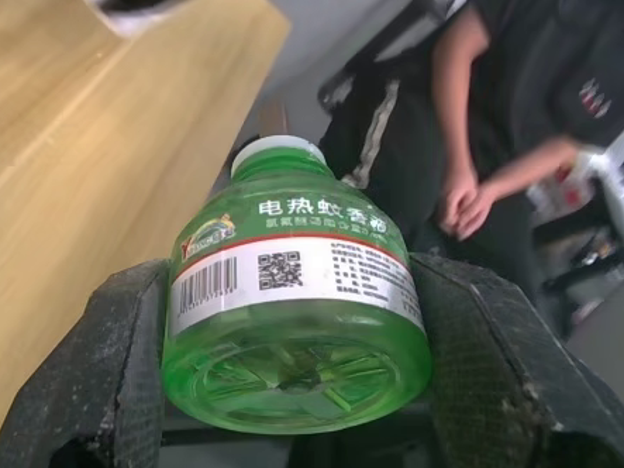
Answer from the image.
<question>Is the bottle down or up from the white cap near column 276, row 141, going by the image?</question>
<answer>down</answer>
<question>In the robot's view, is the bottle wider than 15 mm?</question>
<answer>yes</answer>
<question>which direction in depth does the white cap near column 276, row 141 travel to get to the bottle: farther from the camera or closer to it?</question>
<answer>closer</answer>
